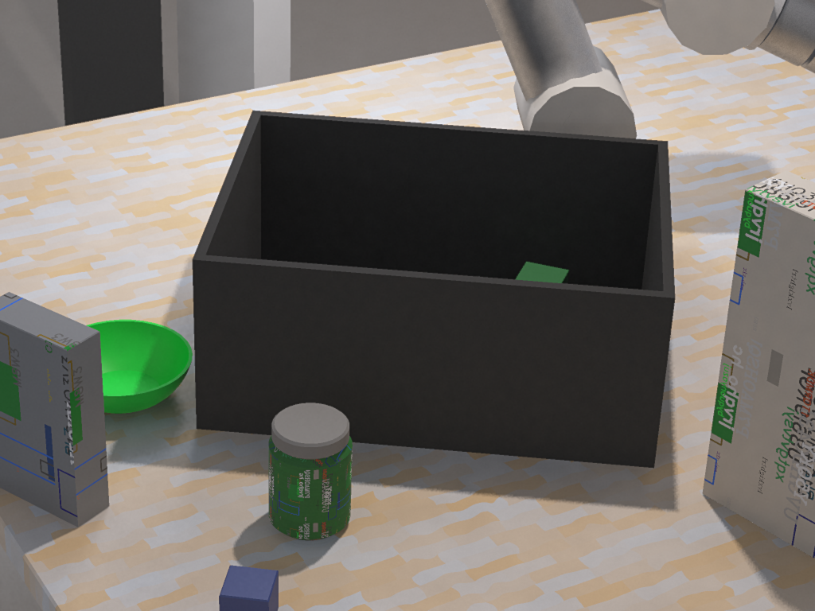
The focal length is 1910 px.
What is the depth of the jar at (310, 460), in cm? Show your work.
True size ≈ 10.9 cm
Edges: (310, 403), (310, 539)
Apparent size = 539 - 403 = 136 px
Distance from the camera = focal length · true size / apparent size = 1910 · 10.9 / 136 = 153.1 cm
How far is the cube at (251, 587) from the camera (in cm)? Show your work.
True size ≈ 4.2 cm
Edges: (222, 587), (278, 587)
Apparent size = 278 - 222 = 56 px
Distance from the camera = focal length · true size / apparent size = 1910 · 4.2 / 56 = 143.2 cm
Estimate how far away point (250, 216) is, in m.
1.819
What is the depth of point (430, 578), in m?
1.502
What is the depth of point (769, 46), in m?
1.902
